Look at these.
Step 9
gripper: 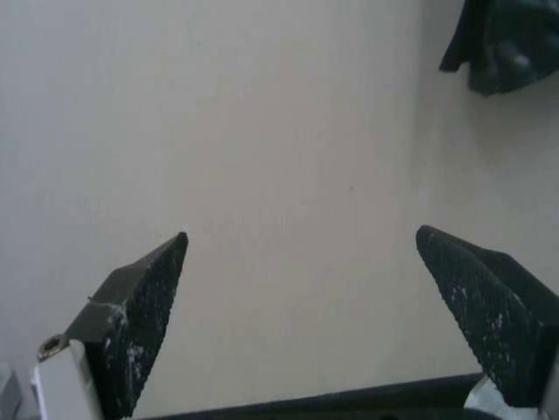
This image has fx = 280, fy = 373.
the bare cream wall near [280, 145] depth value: 0.400 m
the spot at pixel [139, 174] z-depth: 0.428 m
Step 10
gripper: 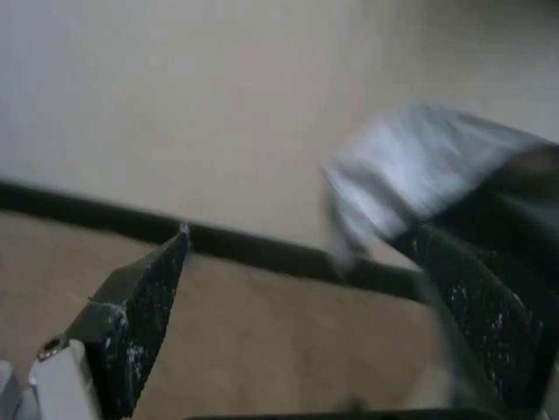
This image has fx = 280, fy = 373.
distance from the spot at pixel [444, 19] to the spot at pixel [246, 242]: 0.401 m
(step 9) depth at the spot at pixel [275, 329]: 0.480 m
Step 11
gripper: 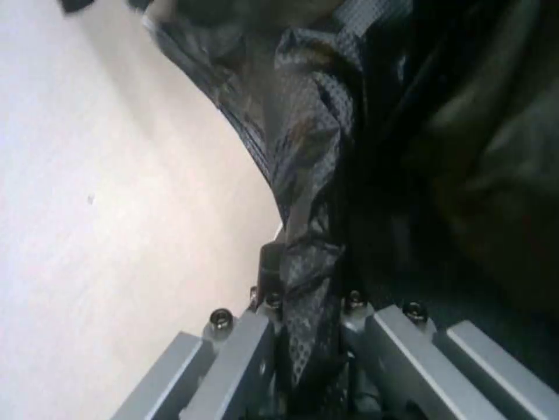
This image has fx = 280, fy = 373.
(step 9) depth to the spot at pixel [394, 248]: 0.428 m
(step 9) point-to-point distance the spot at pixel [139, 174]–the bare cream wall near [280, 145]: 0.217 m
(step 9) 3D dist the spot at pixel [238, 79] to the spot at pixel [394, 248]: 0.291 m
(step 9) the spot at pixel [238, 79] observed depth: 0.383 m
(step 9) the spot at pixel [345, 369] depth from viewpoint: 0.488 m
